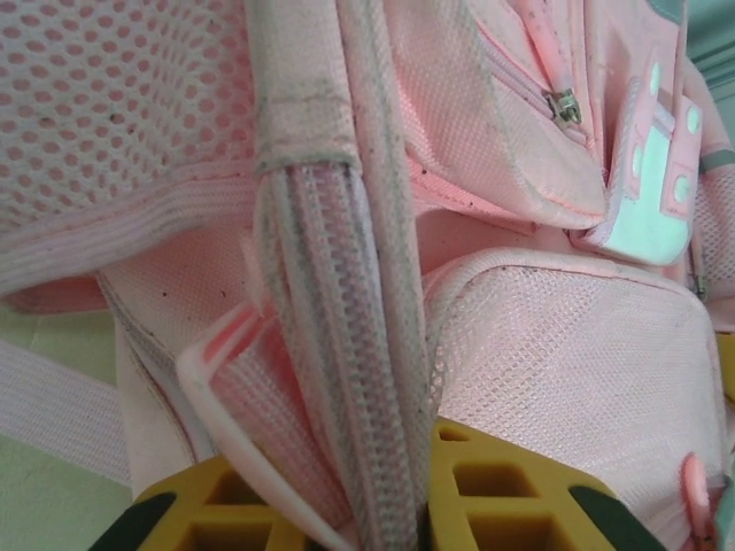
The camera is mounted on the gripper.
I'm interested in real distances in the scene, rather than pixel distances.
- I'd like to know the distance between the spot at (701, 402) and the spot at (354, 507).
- They're about 21.0 cm apart.
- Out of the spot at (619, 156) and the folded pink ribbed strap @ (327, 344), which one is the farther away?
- The spot at (619, 156) is more distant.
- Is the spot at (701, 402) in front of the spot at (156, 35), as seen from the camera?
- no
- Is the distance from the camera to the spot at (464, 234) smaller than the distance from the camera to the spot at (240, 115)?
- no
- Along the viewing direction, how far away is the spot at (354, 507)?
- Its depth is about 6.1 cm.
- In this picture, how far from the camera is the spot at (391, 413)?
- The depth is 6.2 cm.
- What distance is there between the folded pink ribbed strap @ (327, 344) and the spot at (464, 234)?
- roughly 8.1 cm
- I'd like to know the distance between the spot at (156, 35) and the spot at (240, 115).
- Around 2.1 cm.
